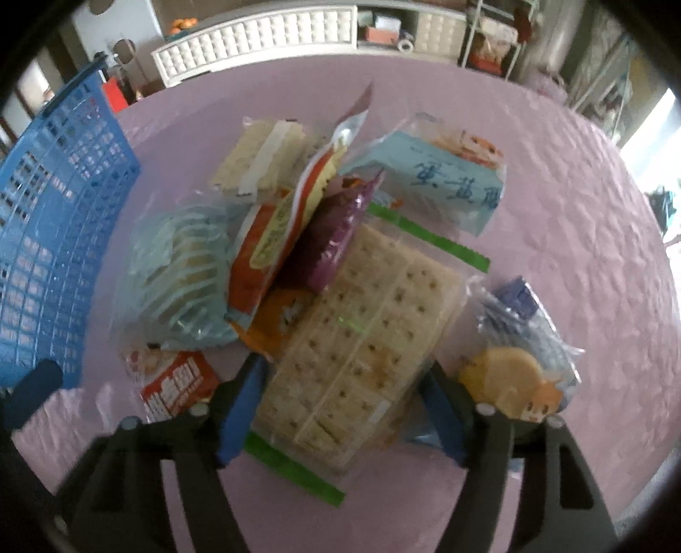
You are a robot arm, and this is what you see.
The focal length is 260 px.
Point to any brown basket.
The camera can't see the brown basket from here.
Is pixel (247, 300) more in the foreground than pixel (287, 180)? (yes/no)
Yes.
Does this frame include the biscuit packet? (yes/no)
Yes.
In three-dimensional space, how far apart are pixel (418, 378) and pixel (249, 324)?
About 7.8 cm.
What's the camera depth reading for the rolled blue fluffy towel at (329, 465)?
No rolled blue fluffy towel in view, so I can't say.
